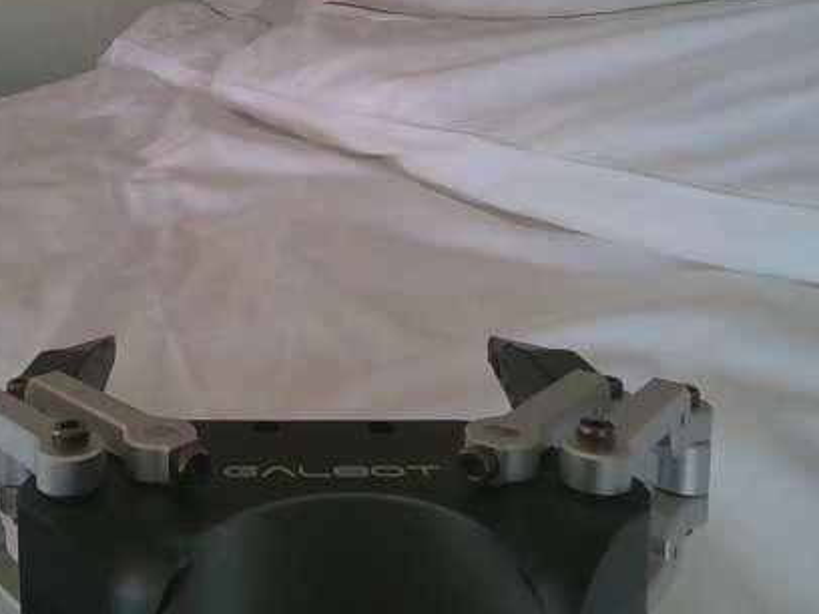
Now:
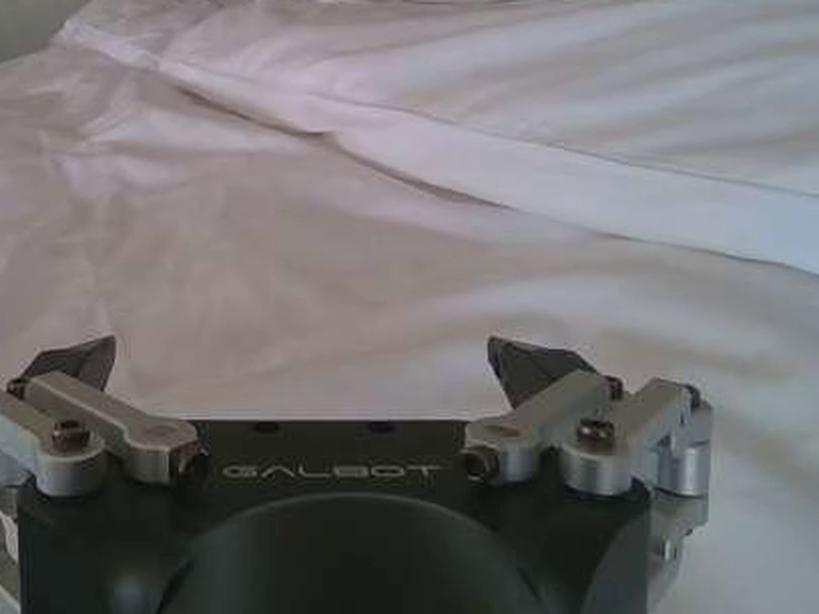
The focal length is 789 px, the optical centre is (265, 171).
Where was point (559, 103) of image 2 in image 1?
[636, 126]
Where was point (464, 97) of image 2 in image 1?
[534, 120]
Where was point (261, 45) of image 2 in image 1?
[317, 66]
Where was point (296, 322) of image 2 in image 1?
[373, 357]
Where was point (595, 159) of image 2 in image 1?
[678, 185]
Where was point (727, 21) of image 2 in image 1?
[814, 37]
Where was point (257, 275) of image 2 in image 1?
[329, 308]
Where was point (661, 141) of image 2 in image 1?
[750, 166]
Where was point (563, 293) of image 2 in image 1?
[653, 328]
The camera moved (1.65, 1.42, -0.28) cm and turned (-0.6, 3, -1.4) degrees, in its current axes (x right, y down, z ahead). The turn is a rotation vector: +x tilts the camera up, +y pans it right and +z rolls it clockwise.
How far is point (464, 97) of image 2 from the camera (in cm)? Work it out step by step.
In image 1: (534, 120)
Lens distortion: small
With the camera's turn undone = (534, 120) rotated by (0.6, -3, 1.4) degrees = (490, 119)
Shift in x = 490 − 464 = 26 px
Pixels from centre = 490 − 265 = 225 px
Depth = (focal length × move right − pixels from centre × move ahead) / shift = (789 × 1.65 − 225 × (-0.28)) / 26 = (1301.85 − (-63)) / 26 = 1364.85 / 26 = 52.5 cm
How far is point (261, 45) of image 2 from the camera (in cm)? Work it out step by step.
In image 1: (317, 66)
Lens distortion: small
With the camera's turn undone = (317, 66) rotated by (0.6, -3, 1.4) degrees = (278, 59)
Shift in x = 278 − 261 = 17 px
Pixels from centre = 278 − 265 = 13 px
Depth = (focal length × move right − pixels from centre × move ahead) / shift = (789 × 1.65 − 13 × (-0.28)) / 17 = (1301.85 − (-3.64)) / 17 = 1305.49 / 17 = 76.8 cm
